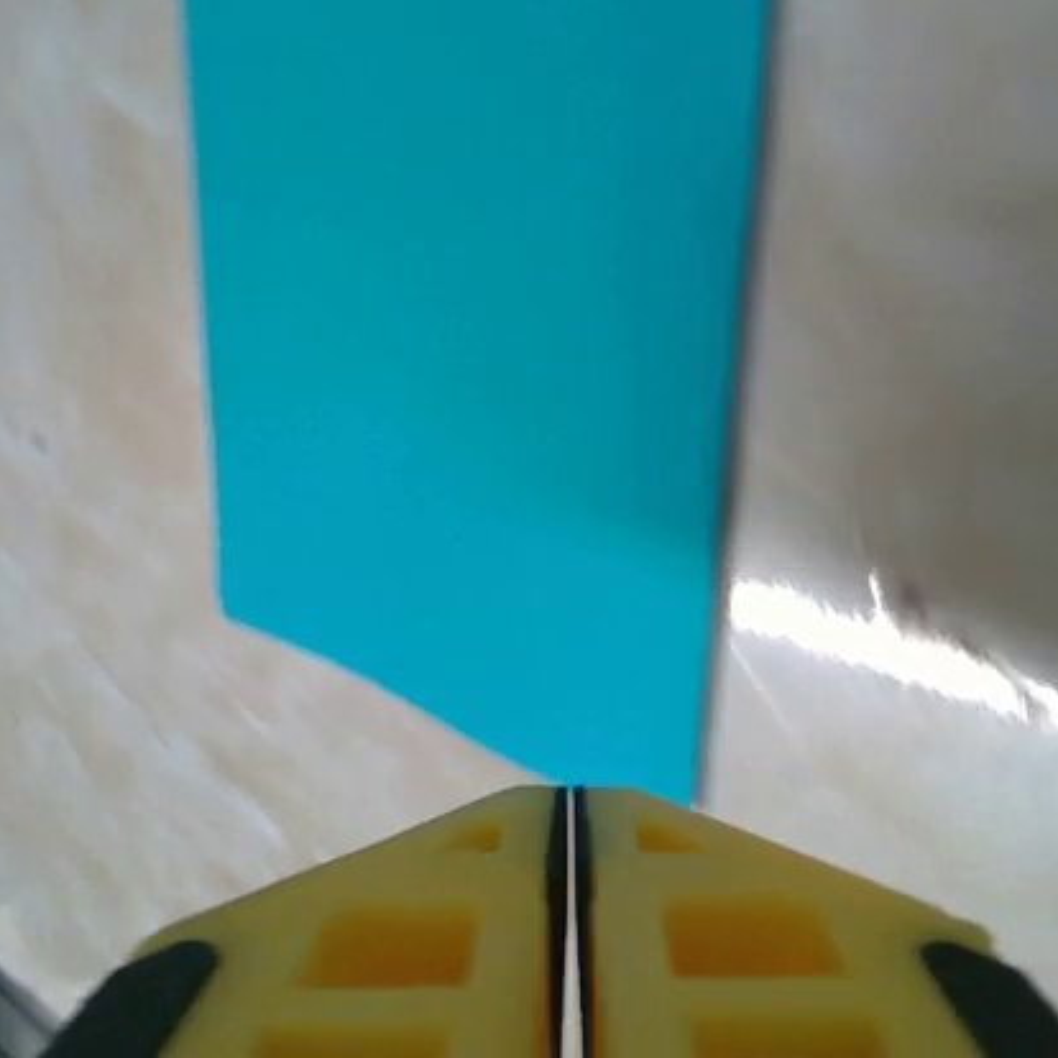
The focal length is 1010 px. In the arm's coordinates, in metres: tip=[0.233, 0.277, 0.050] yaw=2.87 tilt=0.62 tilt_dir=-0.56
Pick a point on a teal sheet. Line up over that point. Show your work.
Teal sheet: at (479, 49)
Spot straight below the gripper: (760, 659)
Gap right in the picture ≈ -0.041 m
Gap up in the picture ≈ 0.074 m
Picture right, in the arm's axes = (cos(yaw), sin(yaw)) = (cos(2.87), sin(2.87)) = (-0.963, 0.268)
Picture up, in the arm's axes = (-sin(yaw), cos(yaw)) = (-0.268, -0.963)
Move = gap right × picture right + gap up × picture up = -0.041 × (-0.963, 0.268) + 0.074 × (-0.268, -0.963) = (0.020, -0.082) m
Target = tip + move = (0.233, 0.277) + (0.020, -0.082) = (0.253, 0.195) m
Length of the move = √(0.020² + (-0.082)²) = 0.084 m
Lined up already (within 0.02 m)? 0.084 ≥ 0.02, so no
